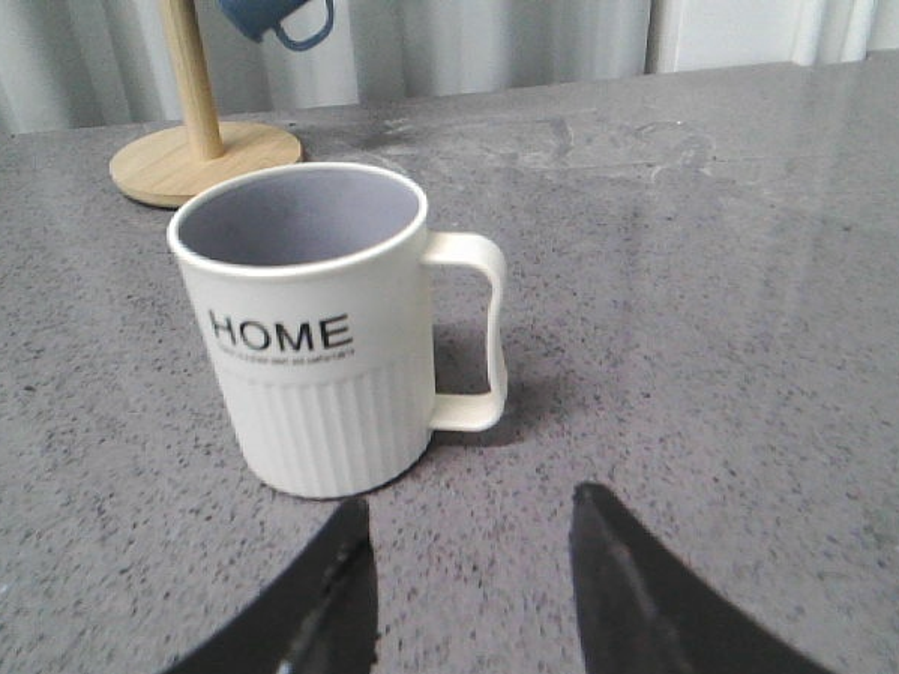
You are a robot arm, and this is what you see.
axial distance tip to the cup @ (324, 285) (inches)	4
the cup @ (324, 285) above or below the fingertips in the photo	above
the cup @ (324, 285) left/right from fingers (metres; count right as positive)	-0.04
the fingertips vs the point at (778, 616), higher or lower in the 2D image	higher
